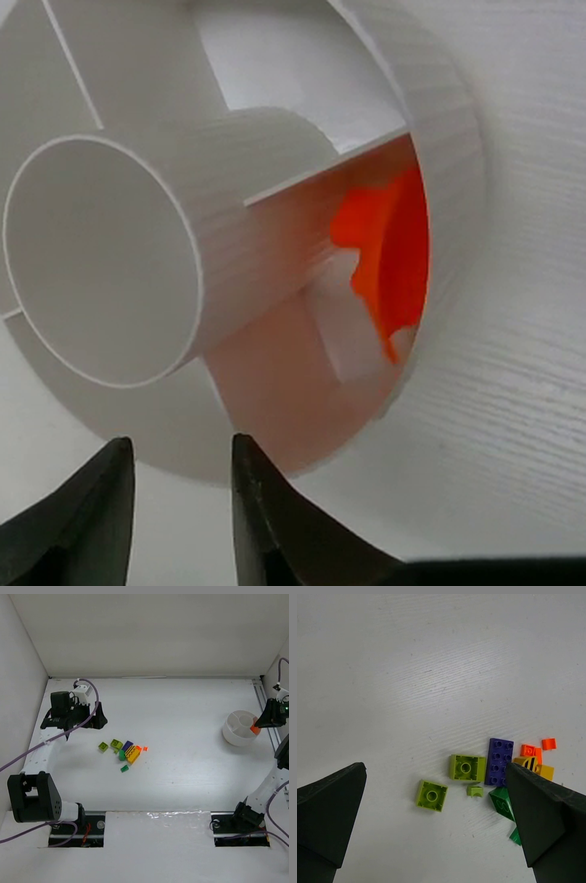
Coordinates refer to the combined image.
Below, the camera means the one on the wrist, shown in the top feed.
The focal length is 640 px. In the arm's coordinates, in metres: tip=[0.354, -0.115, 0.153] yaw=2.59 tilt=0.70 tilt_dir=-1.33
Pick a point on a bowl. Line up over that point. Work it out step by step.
Bowl: at (458, 131)
Going straight down, the gripper lands at: (336, 324)
Gap right in the picture ≈ 0.035 m
Gap up in the picture ≈ 0.067 m
Picture right, in the arm's axes = (cos(yaw), sin(yaw)) = (cos(2.59), sin(2.59)) = (-0.852, 0.524)
Picture up, in the arm's axes = (-sin(yaw), cos(yaw)) = (-0.524, -0.852)
Move = gap right * picture right + gap up * picture up = 0.035 * (-0.852, 0.524) + 0.067 * (-0.524, -0.852) = (-0.065, -0.039) m
New position = tip + move = (0.354, -0.115) + (-0.065, -0.039) = (0.289, -0.154) m
Distance to move = sqrt((-0.065)^2 + (-0.039)^2) = 0.076 m
Lined up before the move (within 0.02 m)? 0.076 >= 0.02, so no
